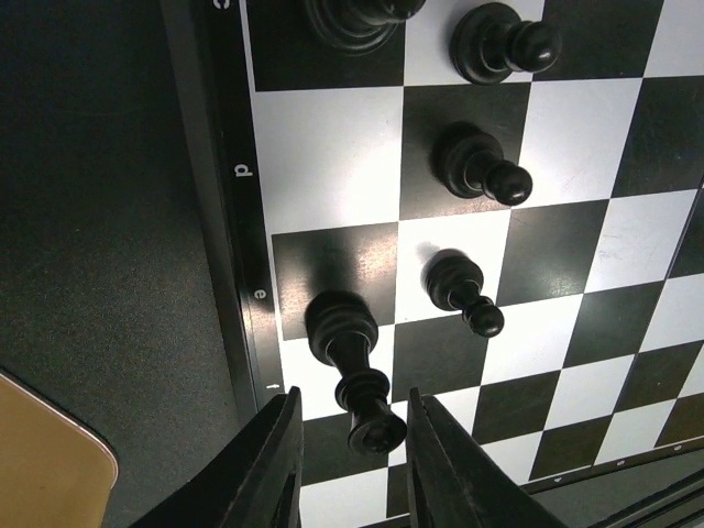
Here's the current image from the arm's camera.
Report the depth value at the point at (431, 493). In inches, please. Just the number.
2.7
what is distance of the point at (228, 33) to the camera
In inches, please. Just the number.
3.2
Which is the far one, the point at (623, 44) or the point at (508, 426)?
point at (508, 426)
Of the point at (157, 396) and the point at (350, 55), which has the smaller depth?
point at (350, 55)
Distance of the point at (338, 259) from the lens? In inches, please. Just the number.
4.3
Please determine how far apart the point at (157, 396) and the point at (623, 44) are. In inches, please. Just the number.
6.3
